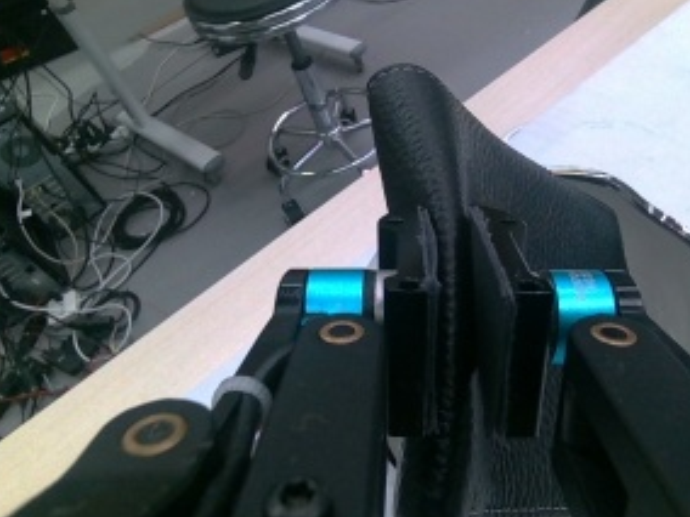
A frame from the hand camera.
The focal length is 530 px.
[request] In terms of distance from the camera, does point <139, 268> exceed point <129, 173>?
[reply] Nope.
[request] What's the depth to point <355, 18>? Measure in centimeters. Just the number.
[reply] 182
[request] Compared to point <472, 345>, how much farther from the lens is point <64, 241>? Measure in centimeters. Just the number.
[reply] 136
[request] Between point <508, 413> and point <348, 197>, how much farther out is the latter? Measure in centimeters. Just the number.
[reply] 31
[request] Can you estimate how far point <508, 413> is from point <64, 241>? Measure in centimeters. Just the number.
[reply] 156
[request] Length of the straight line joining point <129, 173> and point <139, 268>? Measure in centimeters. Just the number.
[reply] 40
